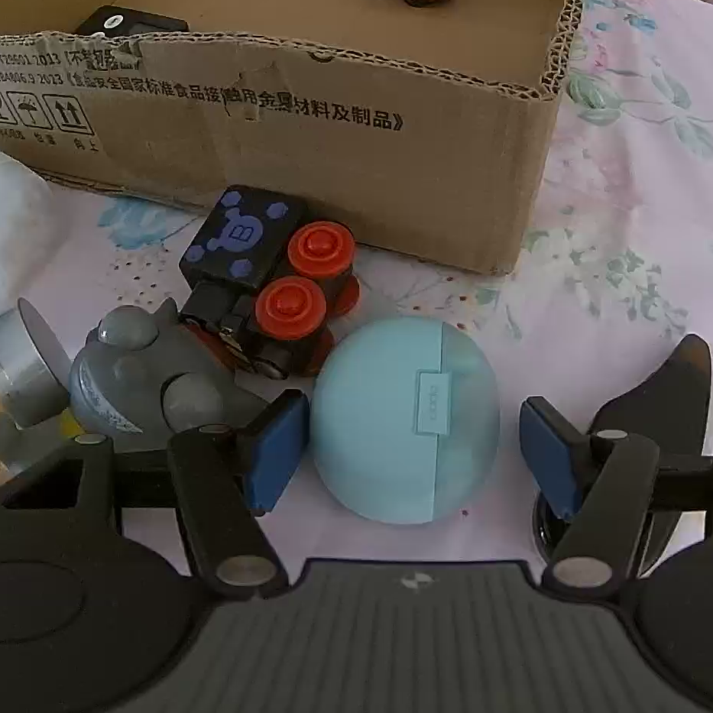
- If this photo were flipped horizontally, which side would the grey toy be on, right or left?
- right
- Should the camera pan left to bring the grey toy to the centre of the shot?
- yes
